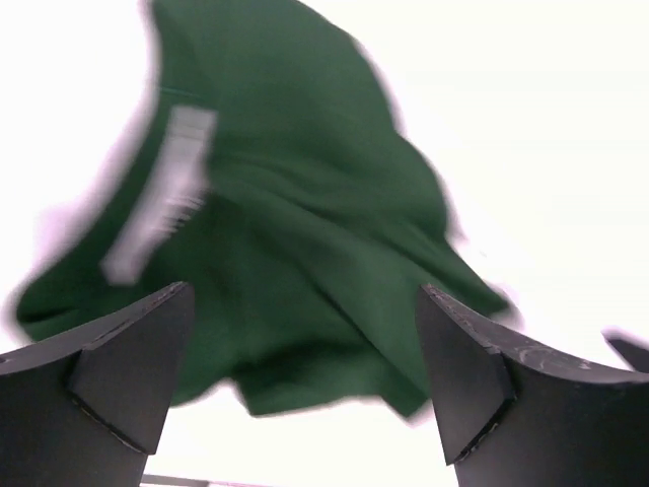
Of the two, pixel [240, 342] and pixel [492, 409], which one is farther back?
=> pixel [240, 342]
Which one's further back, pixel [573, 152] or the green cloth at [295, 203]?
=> pixel [573, 152]
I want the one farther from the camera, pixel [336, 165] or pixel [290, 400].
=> pixel [290, 400]
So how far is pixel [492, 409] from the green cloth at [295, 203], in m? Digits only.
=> 0.170
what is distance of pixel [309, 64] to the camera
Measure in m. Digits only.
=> 0.209
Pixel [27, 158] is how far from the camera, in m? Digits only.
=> 0.191
